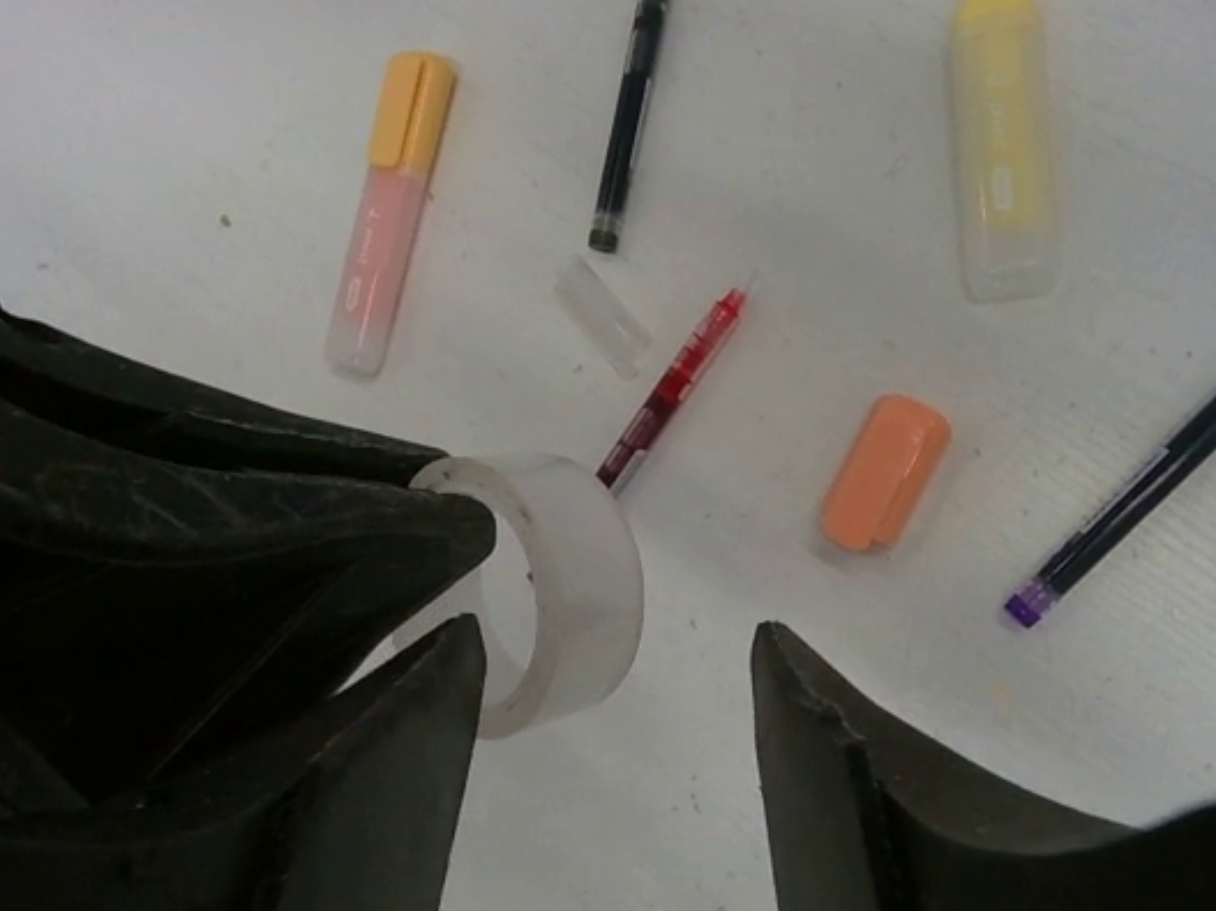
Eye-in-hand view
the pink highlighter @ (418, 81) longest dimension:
118 millimetres
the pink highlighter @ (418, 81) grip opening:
21 millimetres
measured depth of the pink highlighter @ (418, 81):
323 millimetres
